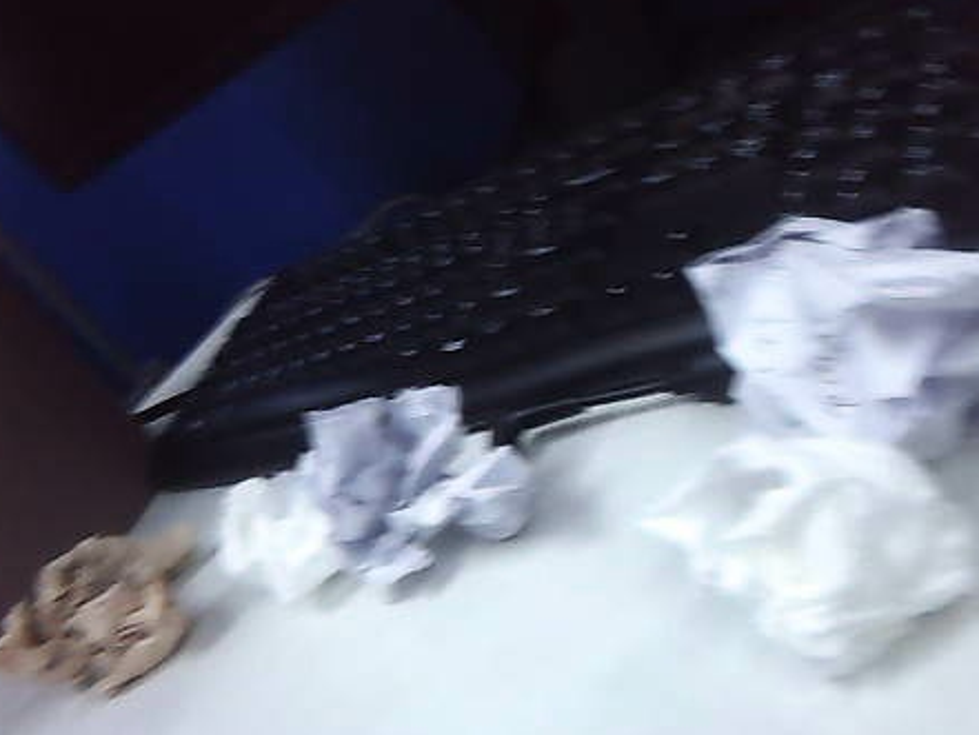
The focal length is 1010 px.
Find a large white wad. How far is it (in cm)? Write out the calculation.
Location: (824, 542)
Edges: (727, 447), (916, 619)
Apparent size = √((916 - 727)² + (619 - 447)²) = 256 px
Actual size ≈ 4.6 cm
Distance from the camera = focal length × actual size / apparent size = 1010 × 4.6 / 256 = 18.1 cm
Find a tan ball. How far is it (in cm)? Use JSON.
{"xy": [92, 609], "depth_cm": 36.7}
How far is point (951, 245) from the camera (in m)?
0.248
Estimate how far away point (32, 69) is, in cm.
48.2
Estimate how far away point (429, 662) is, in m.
0.274
